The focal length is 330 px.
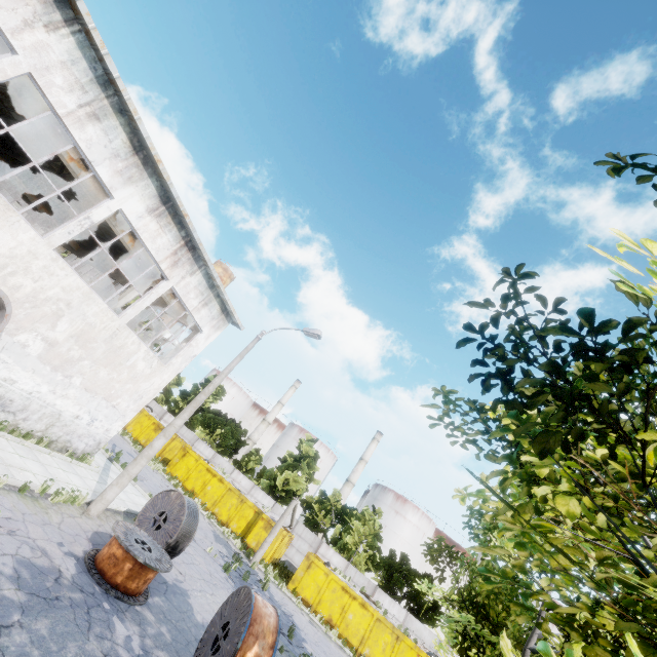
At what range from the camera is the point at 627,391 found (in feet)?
6.66

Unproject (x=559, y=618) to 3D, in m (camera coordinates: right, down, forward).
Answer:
(1.89, 2.37, 2.68)

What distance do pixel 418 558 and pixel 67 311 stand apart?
64428mm

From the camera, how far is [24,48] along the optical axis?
27.9ft

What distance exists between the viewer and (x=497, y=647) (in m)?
8.16

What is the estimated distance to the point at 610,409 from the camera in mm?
2668

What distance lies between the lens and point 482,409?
10.0 feet

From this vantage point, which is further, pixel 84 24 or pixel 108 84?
pixel 108 84

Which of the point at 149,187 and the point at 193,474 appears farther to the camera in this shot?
the point at 193,474

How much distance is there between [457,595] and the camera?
393 inches

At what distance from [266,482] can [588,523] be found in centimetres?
3790

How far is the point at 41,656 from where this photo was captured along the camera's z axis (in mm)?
5328

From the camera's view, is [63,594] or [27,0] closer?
[63,594]

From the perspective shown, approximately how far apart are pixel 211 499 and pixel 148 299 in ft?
64.7

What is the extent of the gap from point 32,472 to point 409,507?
194 ft

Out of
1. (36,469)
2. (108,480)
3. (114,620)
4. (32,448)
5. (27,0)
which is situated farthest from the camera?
(108,480)

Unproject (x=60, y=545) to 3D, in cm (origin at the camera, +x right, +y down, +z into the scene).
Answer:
(-679, 549, 831)

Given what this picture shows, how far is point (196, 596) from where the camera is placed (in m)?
11.5

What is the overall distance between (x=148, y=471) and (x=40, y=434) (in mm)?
12564

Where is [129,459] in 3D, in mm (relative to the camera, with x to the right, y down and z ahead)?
(-13936, 9183, 23047)

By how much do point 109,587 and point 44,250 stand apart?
10044 mm

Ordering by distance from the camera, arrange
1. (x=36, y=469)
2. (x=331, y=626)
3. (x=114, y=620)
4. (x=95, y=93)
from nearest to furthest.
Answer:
(x=114, y=620)
(x=95, y=93)
(x=36, y=469)
(x=331, y=626)

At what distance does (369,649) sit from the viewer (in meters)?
20.9
